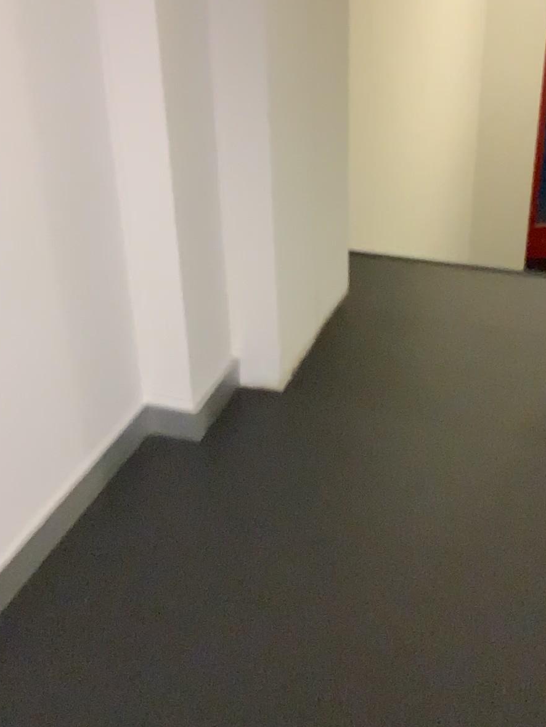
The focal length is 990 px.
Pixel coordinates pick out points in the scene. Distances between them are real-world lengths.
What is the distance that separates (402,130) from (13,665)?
324 centimetres

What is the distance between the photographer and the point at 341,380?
8.29 feet

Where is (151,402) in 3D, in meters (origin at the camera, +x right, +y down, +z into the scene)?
(-0.28, 0.09, 2.28)

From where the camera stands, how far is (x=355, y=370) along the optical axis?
2.57 metres

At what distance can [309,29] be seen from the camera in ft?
7.61

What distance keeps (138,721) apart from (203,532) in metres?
0.47

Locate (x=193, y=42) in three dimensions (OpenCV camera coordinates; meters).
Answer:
(-0.17, -0.67, 2.04)

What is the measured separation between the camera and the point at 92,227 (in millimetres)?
1964

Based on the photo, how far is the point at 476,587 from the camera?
6.20 ft

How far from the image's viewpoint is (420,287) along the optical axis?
9.79 ft

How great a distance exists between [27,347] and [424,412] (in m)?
1.01

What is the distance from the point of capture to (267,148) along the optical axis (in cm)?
217

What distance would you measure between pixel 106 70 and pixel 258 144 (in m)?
0.45

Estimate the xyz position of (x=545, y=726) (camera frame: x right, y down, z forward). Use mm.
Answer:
(434, 578, 1621)

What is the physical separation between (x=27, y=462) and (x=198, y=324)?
1.87ft

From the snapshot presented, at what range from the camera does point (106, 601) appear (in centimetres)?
188

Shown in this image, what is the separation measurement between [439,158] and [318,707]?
343 cm

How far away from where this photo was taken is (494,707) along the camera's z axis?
1.65 meters
